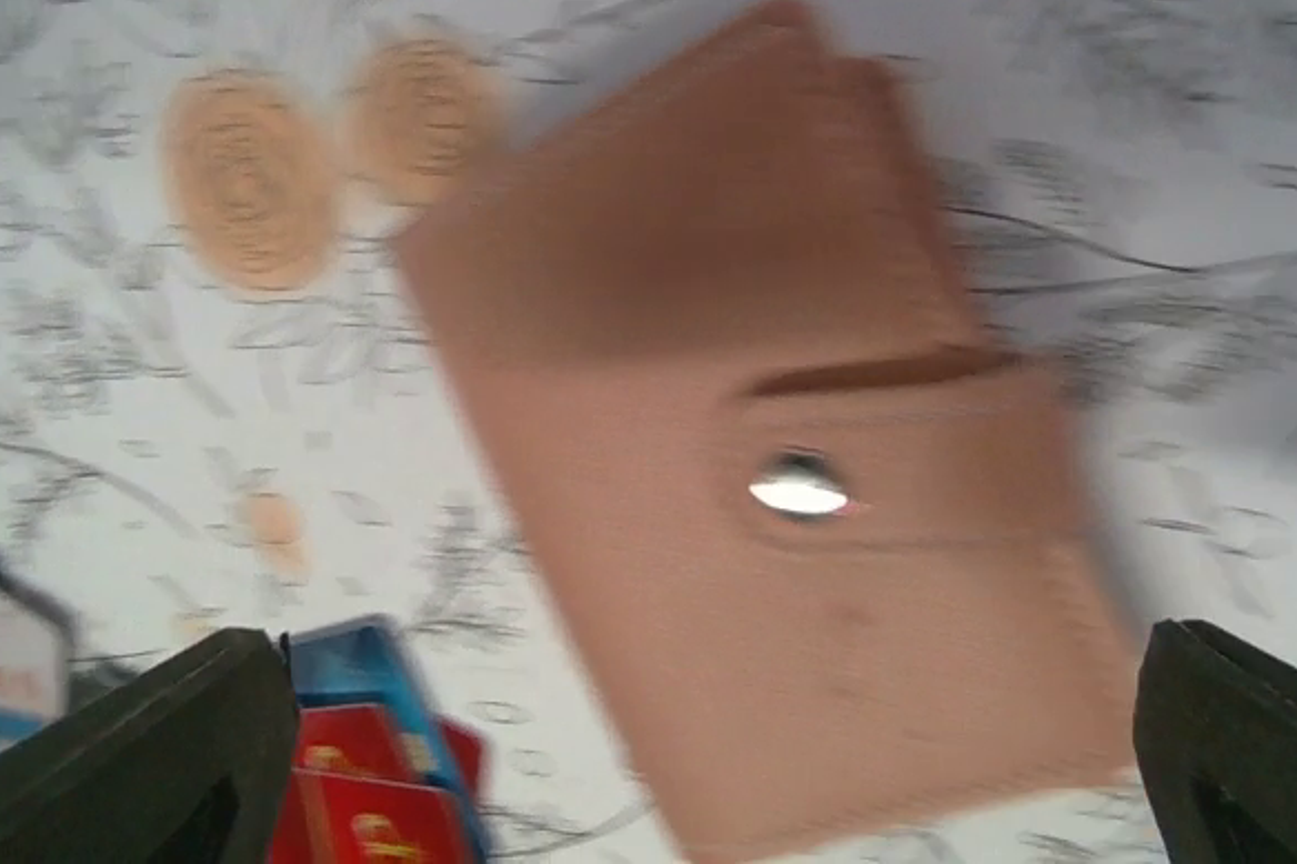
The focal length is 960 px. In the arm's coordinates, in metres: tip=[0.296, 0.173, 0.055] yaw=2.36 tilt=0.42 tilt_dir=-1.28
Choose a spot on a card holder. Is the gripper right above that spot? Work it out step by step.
Card holder: pixel (689, 287)
Going straight down, the gripper lands at: (825, 530)
Error right in the image ≈ -0.019 m
Error up in the image ≈ 0.032 m
Image right, in the arm's axes = (cos(yaw), sin(yaw)) = (cos(2.36), sin(2.36)) = (-0.710, 0.704)
Image up, in the arm's axes = (-sin(yaw), cos(yaw)) = (-0.704, -0.710)
Move = error right · image right + error up · image up = -0.019 · (-0.710, 0.704) + 0.032 · (-0.704, -0.710) = (-0.009, -0.036) m
New position = tip + move = (0.296, 0.173) + (-0.009, -0.036) = (0.287, 0.137) m
Distance to move = √((-0.009)² + (-0.036)²) = 0.037 m
Lined up (within 0.02 m)? 0.037 ≥ 0.02, so no
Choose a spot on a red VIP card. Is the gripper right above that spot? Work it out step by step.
Red VIP card: pixel (376, 820)
Going straight down, the gripper lands at: (825, 530)
Error right in the image ≈ -0.094 m
Error up in the image ≈ -0.084 m
Image right, in the arm's axes = (cos(yaw), sin(yaw)) = (cos(2.36), sin(2.36)) = (-0.710, 0.704)
Image up, in the arm's axes = (-sin(yaw), cos(yaw)) = (-0.704, -0.710)
Move = error right · image right + error up · image up = -0.094 · (-0.710, 0.704) + (-0.084) · (-0.704, -0.710) = (0.126, -0.007) m
New position = tip + move = (0.296, 0.173) + (0.126, -0.007) = (0.422, 0.166) m
Distance to move = √(0.126² + (-0.007)²) = 0.126 m
Lined up (within 0.02 m)? 0.126 ≥ 0.02, so no
